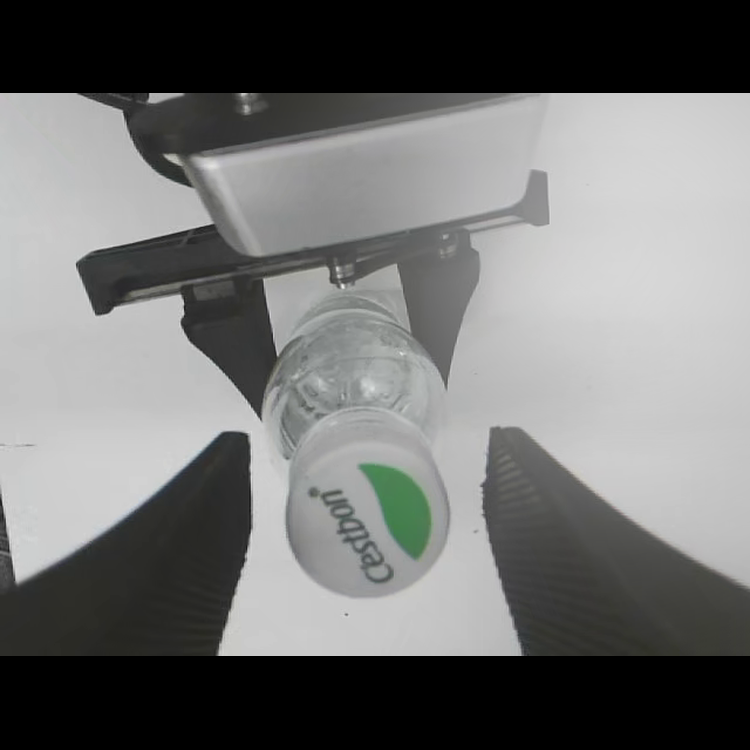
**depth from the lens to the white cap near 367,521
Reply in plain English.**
Around 4.1 inches.

